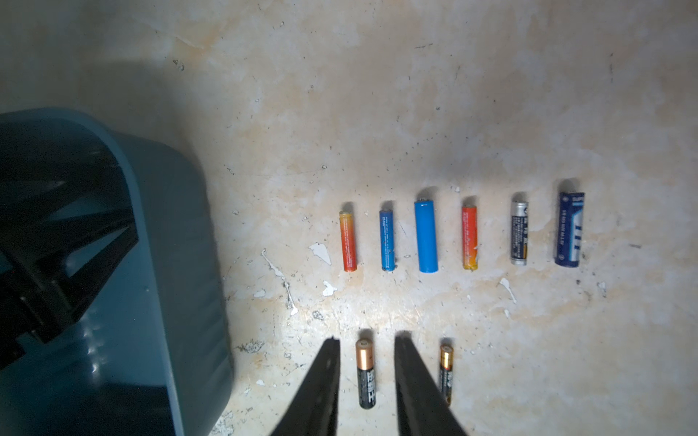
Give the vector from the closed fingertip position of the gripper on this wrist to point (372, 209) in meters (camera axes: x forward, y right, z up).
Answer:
(0.093, 0.013, 0.054)

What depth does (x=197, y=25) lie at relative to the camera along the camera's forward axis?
0.19m

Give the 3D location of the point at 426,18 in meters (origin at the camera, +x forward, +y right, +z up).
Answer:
(0.170, 0.049, 0.127)

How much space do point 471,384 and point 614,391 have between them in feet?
0.34

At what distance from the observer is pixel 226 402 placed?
0.20m

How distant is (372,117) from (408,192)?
58 mm

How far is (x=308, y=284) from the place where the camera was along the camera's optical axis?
20.0 cm

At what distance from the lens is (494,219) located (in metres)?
0.18

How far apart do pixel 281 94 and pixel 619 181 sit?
0.810 ft

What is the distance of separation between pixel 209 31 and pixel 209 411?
0.26 m

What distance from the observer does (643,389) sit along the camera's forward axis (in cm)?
18.1

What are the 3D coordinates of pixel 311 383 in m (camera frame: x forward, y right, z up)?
(0.070, -0.013, -0.045)

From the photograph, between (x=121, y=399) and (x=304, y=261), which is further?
(x=121, y=399)

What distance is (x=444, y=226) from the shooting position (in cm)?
18.4

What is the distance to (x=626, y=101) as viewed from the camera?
16.3cm

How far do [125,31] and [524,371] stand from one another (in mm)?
401

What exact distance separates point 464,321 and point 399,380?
132 millimetres

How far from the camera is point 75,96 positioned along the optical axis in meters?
0.20

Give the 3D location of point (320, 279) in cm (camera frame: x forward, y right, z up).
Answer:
(19.9, -2.8, -4.9)

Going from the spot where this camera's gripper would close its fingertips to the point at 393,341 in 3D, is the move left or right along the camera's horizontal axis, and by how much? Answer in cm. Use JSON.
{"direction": "right", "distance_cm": 3.0}

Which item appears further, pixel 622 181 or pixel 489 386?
pixel 489 386

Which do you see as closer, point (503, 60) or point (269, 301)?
point (503, 60)

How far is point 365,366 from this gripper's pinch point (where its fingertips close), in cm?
11.1

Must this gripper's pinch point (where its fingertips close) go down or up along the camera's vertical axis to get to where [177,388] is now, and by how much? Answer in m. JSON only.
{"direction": "down", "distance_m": 0.041}

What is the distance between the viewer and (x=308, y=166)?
19.0 cm
